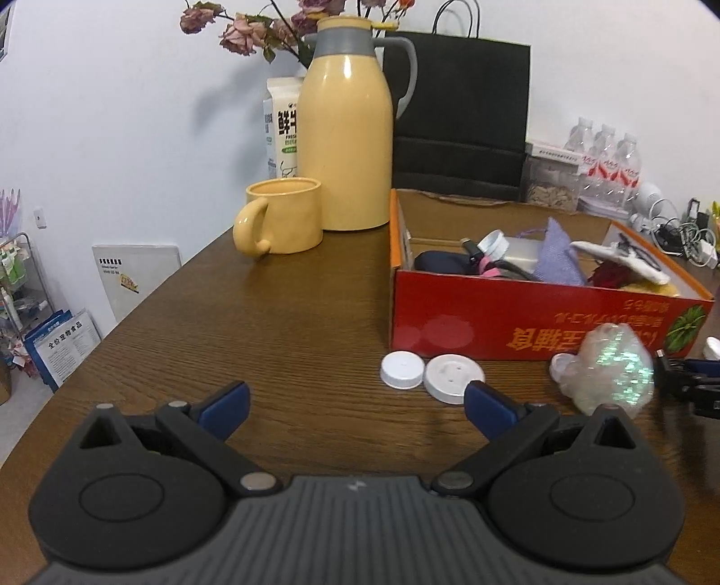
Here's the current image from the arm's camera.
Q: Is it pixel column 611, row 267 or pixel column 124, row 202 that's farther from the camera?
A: pixel column 124, row 202
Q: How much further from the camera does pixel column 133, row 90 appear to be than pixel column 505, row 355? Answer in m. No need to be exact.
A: 0.38 m
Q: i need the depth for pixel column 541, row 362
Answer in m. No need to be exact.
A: 0.23 m
